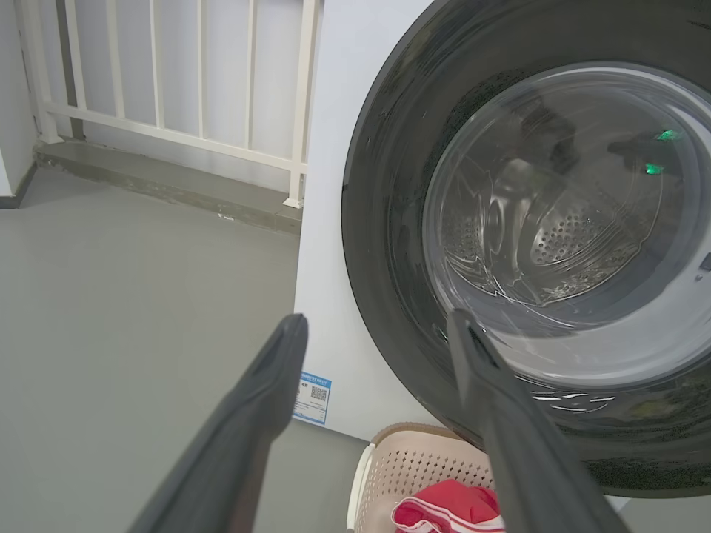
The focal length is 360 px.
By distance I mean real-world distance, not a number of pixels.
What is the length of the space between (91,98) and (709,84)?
1572mm

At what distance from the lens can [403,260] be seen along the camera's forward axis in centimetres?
42.7

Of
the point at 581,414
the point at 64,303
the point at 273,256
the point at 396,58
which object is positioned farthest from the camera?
the point at 273,256

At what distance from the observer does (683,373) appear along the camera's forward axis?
387 mm

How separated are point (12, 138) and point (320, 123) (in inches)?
49.65

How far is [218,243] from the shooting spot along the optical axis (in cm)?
114.8

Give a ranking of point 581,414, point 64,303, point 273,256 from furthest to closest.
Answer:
1. point 273,256
2. point 64,303
3. point 581,414

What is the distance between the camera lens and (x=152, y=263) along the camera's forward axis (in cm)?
100.9

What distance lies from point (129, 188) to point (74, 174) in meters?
0.248

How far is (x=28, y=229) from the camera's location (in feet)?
3.515

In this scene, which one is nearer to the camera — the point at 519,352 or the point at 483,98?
the point at 483,98

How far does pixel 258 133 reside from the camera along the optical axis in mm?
1154

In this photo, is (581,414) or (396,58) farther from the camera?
(581,414)

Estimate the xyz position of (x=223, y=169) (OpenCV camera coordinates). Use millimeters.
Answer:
(-464, -344, 1312)

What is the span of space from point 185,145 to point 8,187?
20.06 inches

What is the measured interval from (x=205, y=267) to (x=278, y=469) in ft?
2.096

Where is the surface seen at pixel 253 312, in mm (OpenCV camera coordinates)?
(-240, 110, 890)

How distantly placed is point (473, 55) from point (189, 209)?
1.212 m

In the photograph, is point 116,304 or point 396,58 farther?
point 116,304

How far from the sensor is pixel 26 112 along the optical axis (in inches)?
48.25

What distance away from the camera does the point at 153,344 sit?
29.64 inches

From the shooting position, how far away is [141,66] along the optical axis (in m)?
1.131

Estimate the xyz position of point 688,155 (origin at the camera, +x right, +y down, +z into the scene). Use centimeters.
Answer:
(32.9, -11.0, 32.1)
